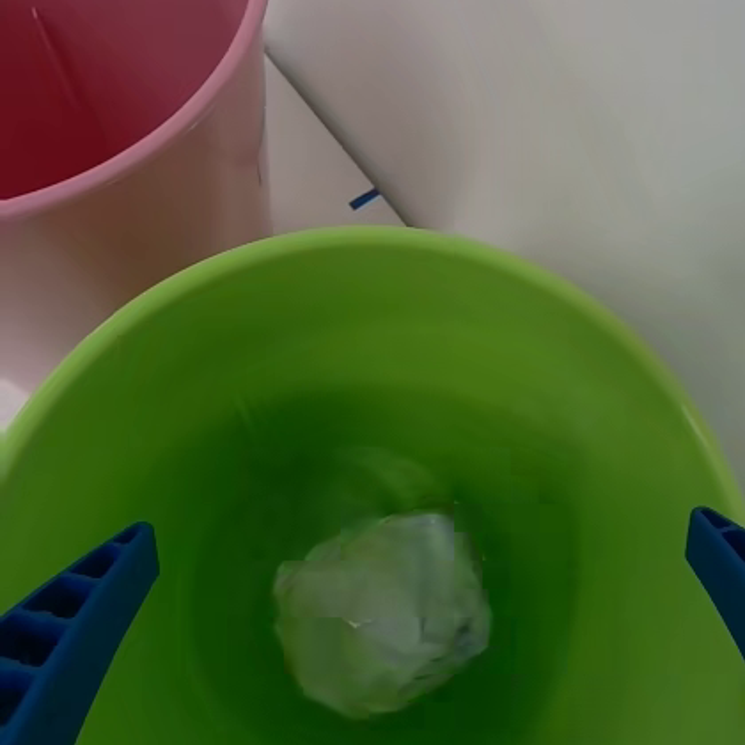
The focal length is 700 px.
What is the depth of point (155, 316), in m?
0.14
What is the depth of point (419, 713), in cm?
23.9
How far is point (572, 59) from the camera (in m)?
0.24
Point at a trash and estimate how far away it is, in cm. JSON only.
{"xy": [380, 612], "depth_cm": 24.9}
